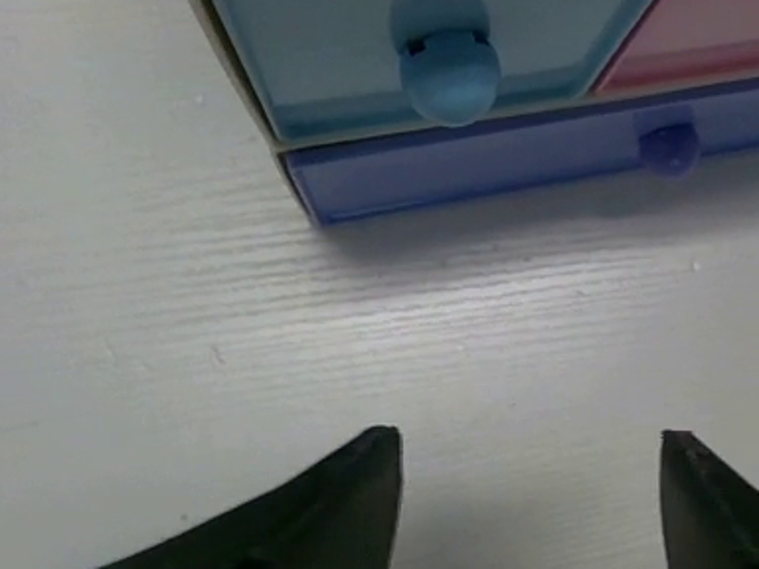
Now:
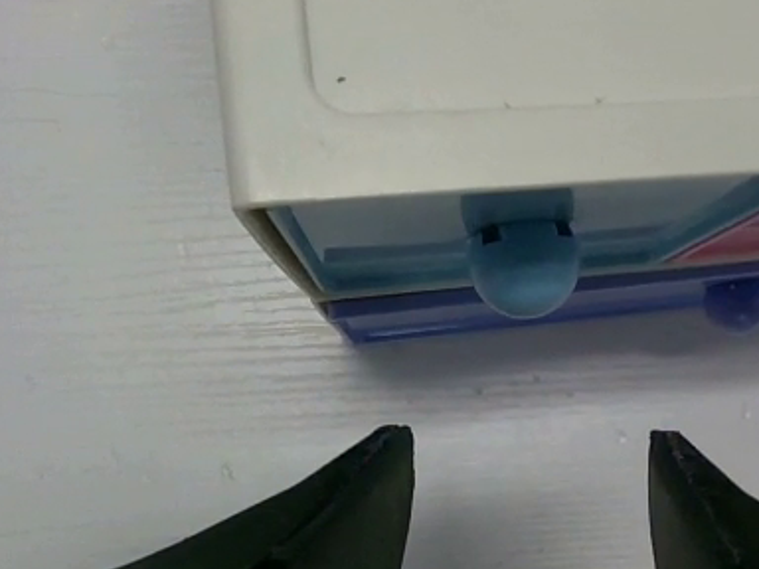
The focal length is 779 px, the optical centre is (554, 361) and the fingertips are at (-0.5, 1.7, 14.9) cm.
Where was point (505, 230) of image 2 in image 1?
[428, 41]
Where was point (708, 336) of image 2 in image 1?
[650, 196]
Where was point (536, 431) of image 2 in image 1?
[500, 298]
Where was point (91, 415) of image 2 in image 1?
[83, 313]
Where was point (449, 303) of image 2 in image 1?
[399, 147]
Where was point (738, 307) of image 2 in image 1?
[670, 151]
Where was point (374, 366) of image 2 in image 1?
[342, 247]
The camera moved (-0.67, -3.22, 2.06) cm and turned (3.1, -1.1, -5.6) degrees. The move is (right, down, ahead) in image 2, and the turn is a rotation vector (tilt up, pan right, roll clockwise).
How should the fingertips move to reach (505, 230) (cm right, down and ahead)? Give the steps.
In image 1: (428, 41)
Lens distortion: small
Corrected for the turn = (428, 41) rotated by (-3.1, 1.1, 5.6) degrees = (475, 80)
Parallax in y = 80 - 230 = -150 px
Pixels from centre = 80 - 361 = -281 px
Depth = (focal length × move down - pixels from centre × move ahead) / parallax = (779 × (-3.22) - (-281) × 2.06) / (-150) = (-2508.38 - (-578.86)) / (-150) = -1929.52 / (-150) = 12.9 cm
Right of the camera = (x - centre x) × depth / focal length = (505 - 554) × 12.9 / 779 = -0.8 cm
Down from the camera = (y - centre y) × depth / focal length = (230 - 361) × 12.9 / 779 = -2.2 cm
Offset = (right, down, depth) - fingertips = (-0.8, -2.2, 12.9) - (-0.5, 1.7, 14.9) = (-0.3, -3.9, -2.0) cm
Between the fingers? no
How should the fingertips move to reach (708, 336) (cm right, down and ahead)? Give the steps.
In image 1: (650, 196)
Lens distortion: small
Corrected for the turn = (650, 196) rotated by (-3.1, 1.1, 5.6) degrees = (678, 250)
Parallax in y = 250 - 336 = -86 px
Pixels from centre = 250 - 361 = -111 px
Depth = (focal length × move down - pixels from centre × move ahead) / parallax = (779 × (-3.22) - (-111) × 2.06) / (-86) = (-2508.38 - (-228.66)) / (-86) = -2279.72 / (-86) = 26.5 cm
Right of the camera = (x - centre x) × depth / focal length = (708 - 554) × 26.5 / 779 = 5.2 cm
Down from the camera = (y - centre y) × depth / focal length = (336 - 361) × 26.5 / 779 = -0.9 cm
Offset = (right, down, depth) - fingertips = (5.2, -0.9, 26.5) - (-0.5, 1.7, 14.9) = (5.7, -2.6, 11.6) cm
Between the fingers? no
